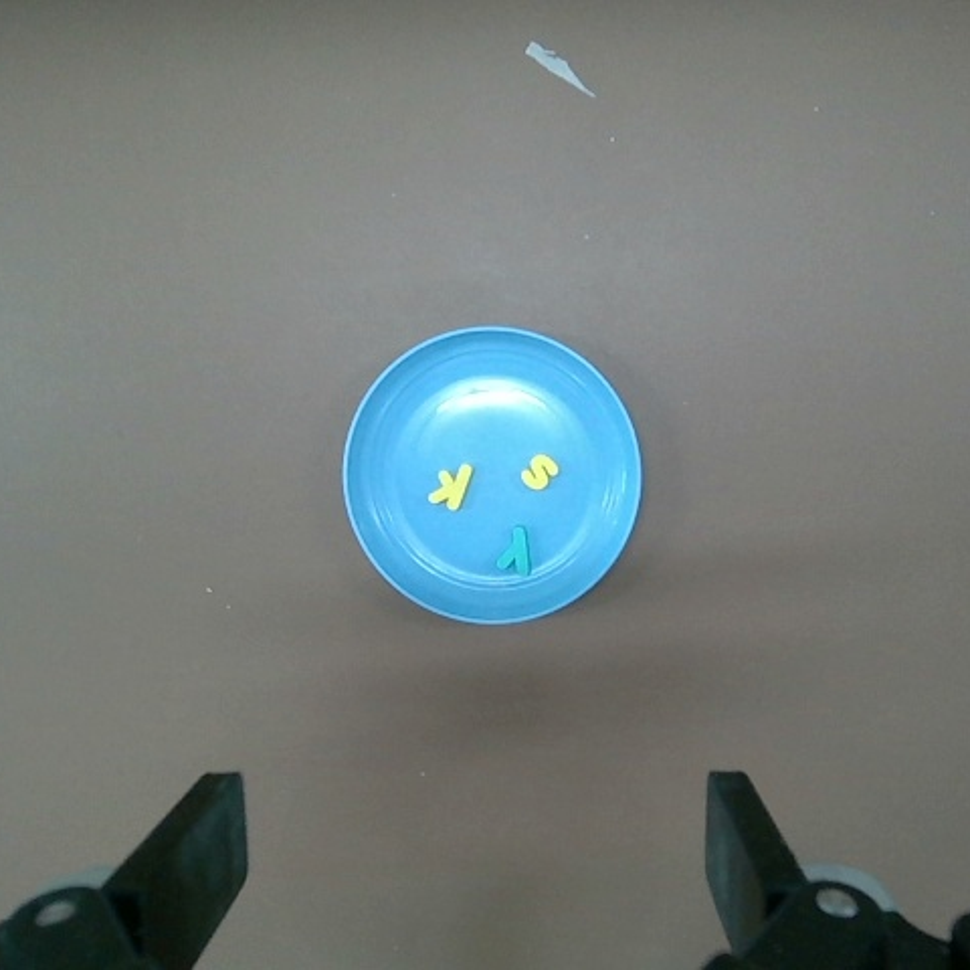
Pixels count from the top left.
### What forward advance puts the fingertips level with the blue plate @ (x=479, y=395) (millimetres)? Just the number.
374

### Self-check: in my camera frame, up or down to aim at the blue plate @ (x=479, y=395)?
up

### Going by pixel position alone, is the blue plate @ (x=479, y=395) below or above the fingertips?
above

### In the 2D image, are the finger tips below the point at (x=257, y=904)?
no

